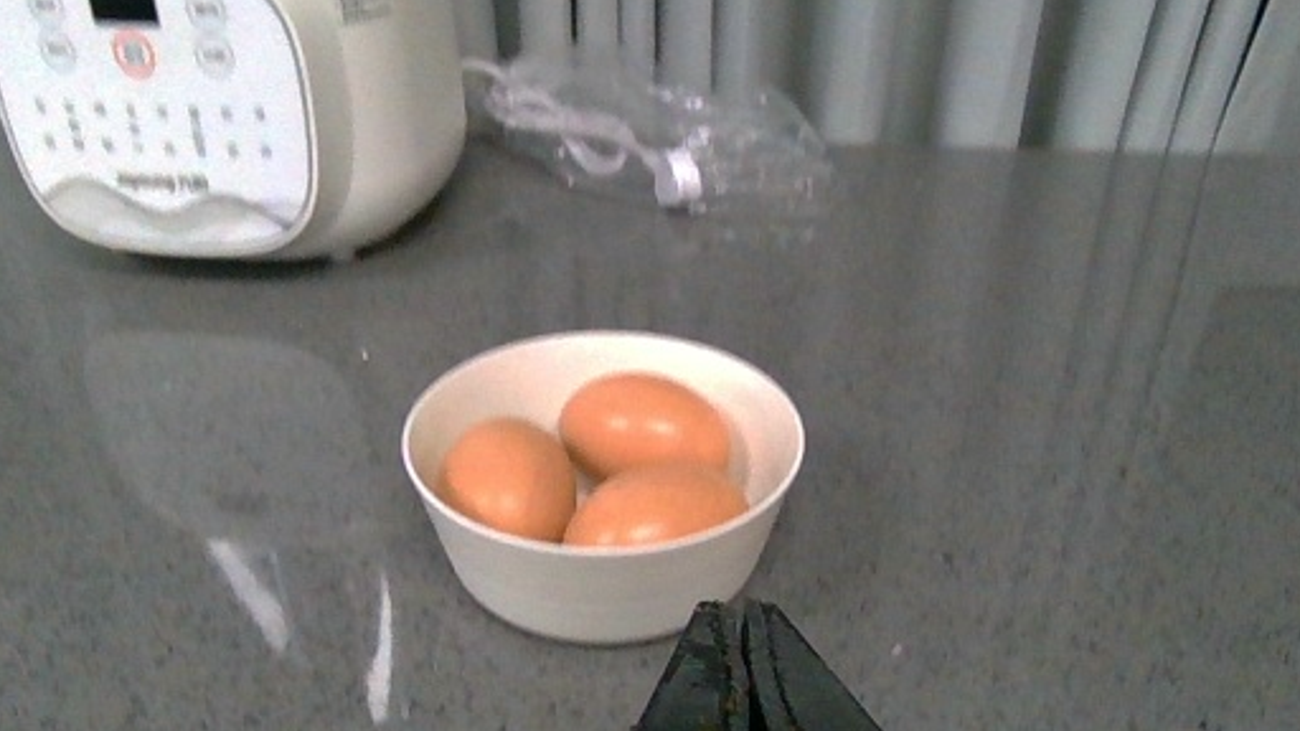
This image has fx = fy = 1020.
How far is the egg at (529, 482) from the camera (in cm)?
31.0
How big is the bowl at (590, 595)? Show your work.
Actual size: about 10.9 cm
Opposite edges: (417, 487), (788, 487)
Size in pixels = 788 - 417 = 371 px
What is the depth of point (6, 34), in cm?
43.8
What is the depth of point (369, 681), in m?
0.277
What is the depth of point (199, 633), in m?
0.293
